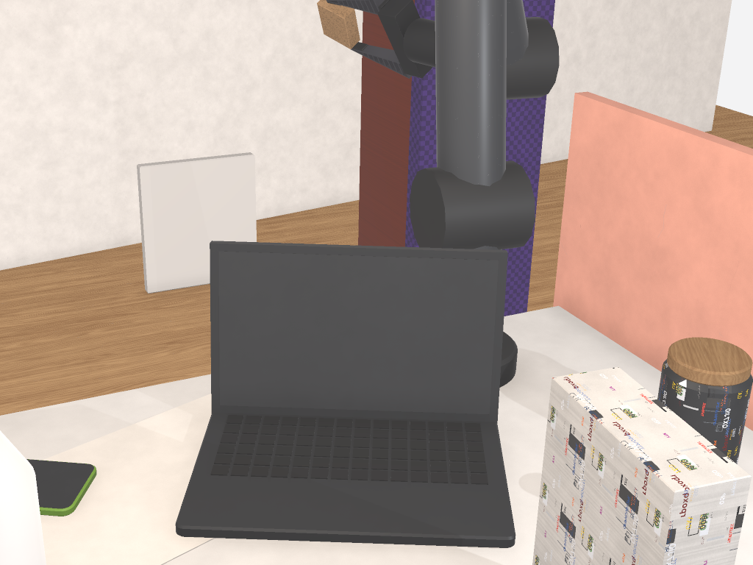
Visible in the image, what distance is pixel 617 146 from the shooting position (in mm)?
1244

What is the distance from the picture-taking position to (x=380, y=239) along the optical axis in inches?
134.27

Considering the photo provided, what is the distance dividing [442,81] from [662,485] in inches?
22.67

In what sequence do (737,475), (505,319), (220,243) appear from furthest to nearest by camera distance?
1. (505,319)
2. (220,243)
3. (737,475)

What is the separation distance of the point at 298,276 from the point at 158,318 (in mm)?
2415

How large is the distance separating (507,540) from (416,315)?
0.256 m

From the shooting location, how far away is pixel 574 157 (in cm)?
132.3

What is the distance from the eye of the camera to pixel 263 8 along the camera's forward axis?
3978mm

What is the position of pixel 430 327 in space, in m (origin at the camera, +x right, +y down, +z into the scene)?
(0.055, 0.046, 1.068)

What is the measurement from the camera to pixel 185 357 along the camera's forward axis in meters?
3.139

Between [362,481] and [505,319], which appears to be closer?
[362,481]

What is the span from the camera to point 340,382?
108.4cm

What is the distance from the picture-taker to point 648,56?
532.9 cm

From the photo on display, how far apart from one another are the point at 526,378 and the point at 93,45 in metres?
2.857

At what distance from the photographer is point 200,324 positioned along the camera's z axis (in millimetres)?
3354

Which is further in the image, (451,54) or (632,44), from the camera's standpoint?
(632,44)

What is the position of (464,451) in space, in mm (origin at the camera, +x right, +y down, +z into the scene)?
(87, 168, 1038)
